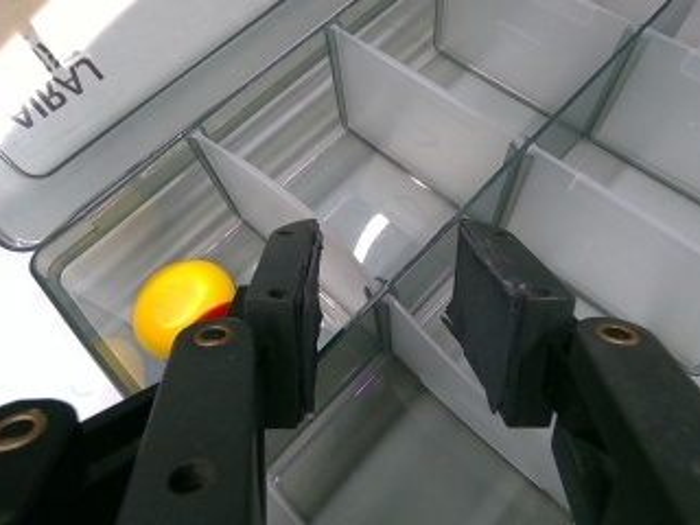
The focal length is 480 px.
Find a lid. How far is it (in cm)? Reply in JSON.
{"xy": [38, 125], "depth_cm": 18.4}
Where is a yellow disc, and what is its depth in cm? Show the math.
Position in the image: (187, 292)
Opposite edges: (137, 334), (220, 270)
Size in pixels = sqrt((220 - 137)^2 + (334 - 270)^2) = 105 px
Physical size ≈ 2.7 cm
Distance from the camera = focal length * physical size / size in pixels = 480 * 2.7 / 105 = 12.3 cm
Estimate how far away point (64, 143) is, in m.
0.18
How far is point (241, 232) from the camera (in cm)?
15.3
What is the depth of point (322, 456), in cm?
12.2
